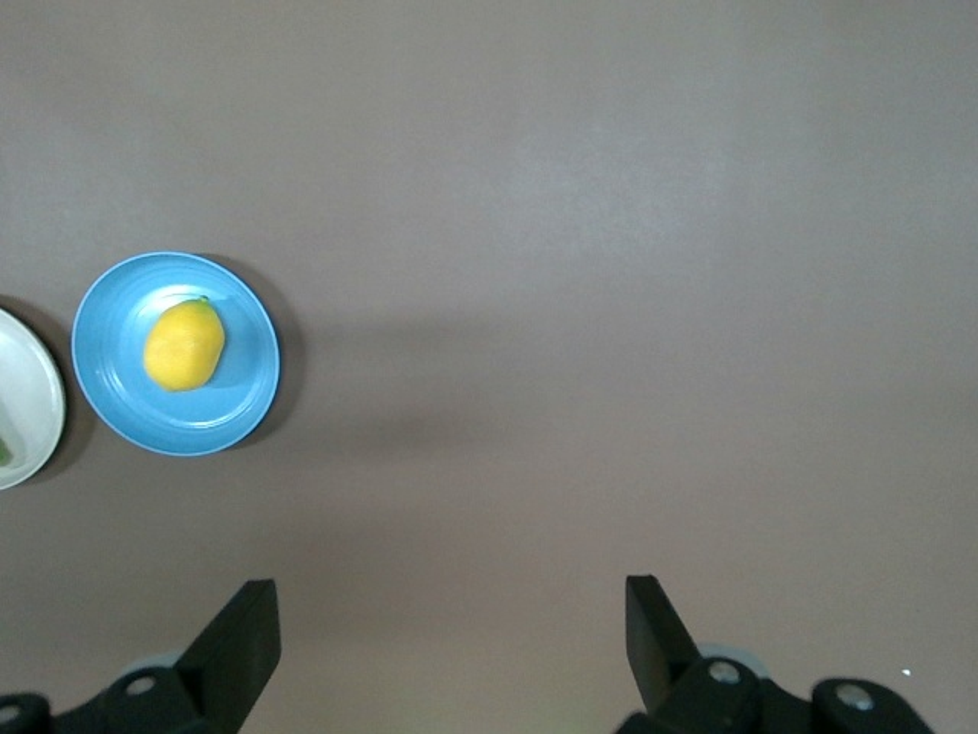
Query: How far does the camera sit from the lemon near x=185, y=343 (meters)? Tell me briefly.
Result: The estimated depth of the lemon near x=185, y=343 from the camera is 0.521 m.
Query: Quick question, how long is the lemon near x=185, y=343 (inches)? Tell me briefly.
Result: Measured along its longest side, the lemon near x=185, y=343 is about 3.5 in.
